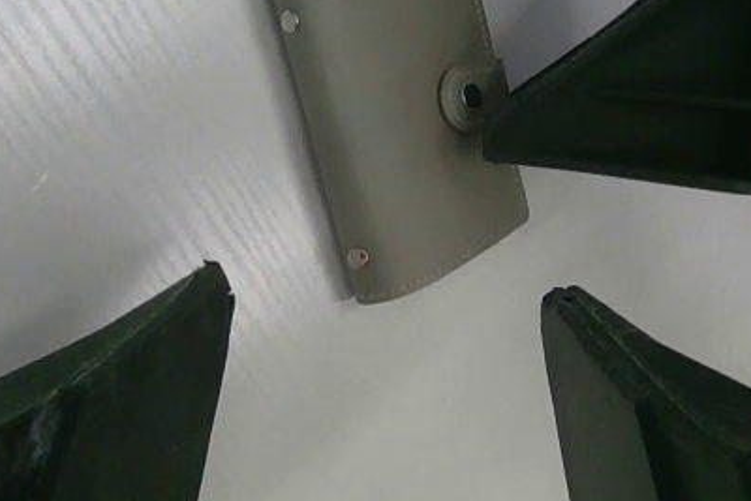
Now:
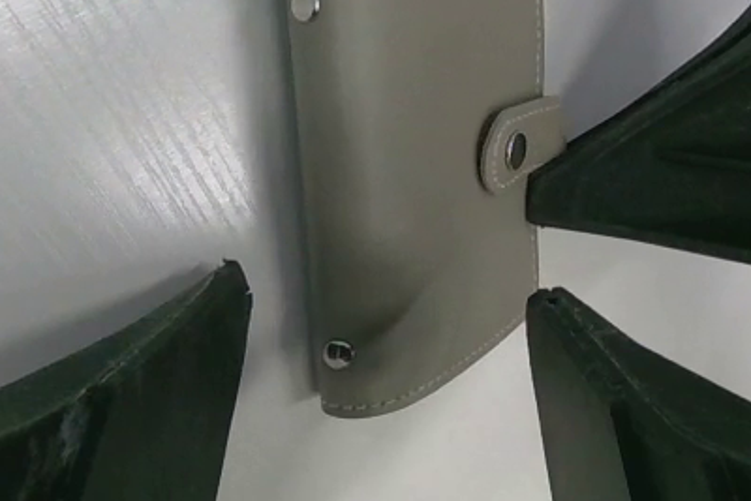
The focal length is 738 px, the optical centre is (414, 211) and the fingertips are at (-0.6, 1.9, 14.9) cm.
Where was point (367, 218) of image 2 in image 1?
[362, 162]
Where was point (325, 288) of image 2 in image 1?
[342, 211]
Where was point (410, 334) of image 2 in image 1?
[411, 238]
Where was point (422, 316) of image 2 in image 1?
[419, 225]
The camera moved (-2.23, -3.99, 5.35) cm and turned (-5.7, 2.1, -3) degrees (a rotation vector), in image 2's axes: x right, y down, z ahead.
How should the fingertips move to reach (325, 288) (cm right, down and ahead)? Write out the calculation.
In image 1: (342, 211)
Lens distortion: small
Without the rotation = (342, 211) rotated by (5.7, -2.1, 3) degrees = (316, 133)
Disparity in y = 133 - 288 = -155 px
Pixels from centre = 133 - 211 = -78 px
Depth = (focal length · move down - pixels from centre · move ahead) / disparity = (738 · (-3.99) - (-78) · 5.35) / (-155) = (-2944.62 - (-417.3)) / (-155) = -2527.32 / (-155) = 16.3 cm
Right of the camera = (x - centre x) · depth / focal length = (325 - 414) · 16.3 / 738 = -2.0 cm
Down from the camera = (y - centre y) · depth / focal length = (288 - 211) · 16.3 / 738 = 1.7 cm
From the fingertips = (right, down, depth) - fingertips = (-2.0, 1.7, 16.3) - (-0.6, 1.9, 14.9) = (-1.4, -0.2, 1.4) cm
Between the fingers? maybe
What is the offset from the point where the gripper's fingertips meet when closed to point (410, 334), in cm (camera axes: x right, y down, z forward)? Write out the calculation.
In image 1: (411, 238)
Lens distortion: small
Without the rotation = (411, 238) rotated by (5.7, -2.1, 3) degrees = (384, 164)
Disparity in y = 164 - 334 = -170 px
Pixels from centre = 164 - 211 = -47 px
Depth = (focal length · move down - pixels from centre · move ahead) / disparity = (738 · (-3.99) - (-47) · 5.35) / (-170) = (-2944.62 - (-251.45)) / (-170) = -2693.17 / (-170) = 15.8 cm
Right of the camera = (x - centre x) · depth / focal length = (410 - 414) · 15.8 / 738 = -0.1 cm
Down from the camera = (y - centre y) · depth / focal length = (334 - 211) · 15.8 / 738 = 2.6 cm
From the fingertips = (right, down, depth) - fingertips = (-0.1, 2.6, 15.8) - (-0.6, 1.9, 14.9) = (0.5, 0.7, 0.9) cm
Between the fingers? maybe
